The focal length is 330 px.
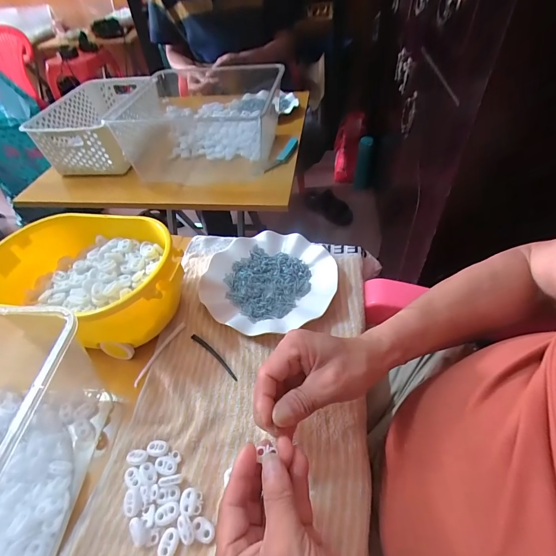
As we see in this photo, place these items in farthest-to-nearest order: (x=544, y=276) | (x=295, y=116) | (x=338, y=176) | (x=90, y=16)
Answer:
(x=90, y=16) > (x=338, y=176) > (x=295, y=116) > (x=544, y=276)

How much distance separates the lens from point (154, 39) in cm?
113.7

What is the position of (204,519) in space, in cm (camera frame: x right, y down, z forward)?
(-6.5, 21.4, 28.4)

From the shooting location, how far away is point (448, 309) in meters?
0.344

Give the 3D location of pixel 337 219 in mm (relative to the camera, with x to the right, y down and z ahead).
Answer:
(246, -241, 1370)

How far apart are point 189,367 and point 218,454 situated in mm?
107

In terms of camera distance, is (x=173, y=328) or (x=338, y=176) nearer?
(x=173, y=328)

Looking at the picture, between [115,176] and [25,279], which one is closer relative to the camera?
[25,279]

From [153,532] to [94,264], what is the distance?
0.310 meters

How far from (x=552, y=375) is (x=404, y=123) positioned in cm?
61.8

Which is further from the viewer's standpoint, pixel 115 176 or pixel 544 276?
pixel 115 176

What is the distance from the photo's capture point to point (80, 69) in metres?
1.559

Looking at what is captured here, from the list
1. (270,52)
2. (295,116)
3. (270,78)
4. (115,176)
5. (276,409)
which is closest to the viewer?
(276,409)

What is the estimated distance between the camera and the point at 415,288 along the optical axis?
460mm

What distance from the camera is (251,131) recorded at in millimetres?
758

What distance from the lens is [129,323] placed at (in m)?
0.363

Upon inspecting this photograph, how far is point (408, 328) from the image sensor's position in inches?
12.86

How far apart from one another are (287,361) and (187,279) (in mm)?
268

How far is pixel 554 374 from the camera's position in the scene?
235mm

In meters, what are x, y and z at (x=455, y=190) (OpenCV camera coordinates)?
(0.312, -0.154, 0.586)

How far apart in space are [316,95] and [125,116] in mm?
1408

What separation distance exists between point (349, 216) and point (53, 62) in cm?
165.8

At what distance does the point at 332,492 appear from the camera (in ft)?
0.964
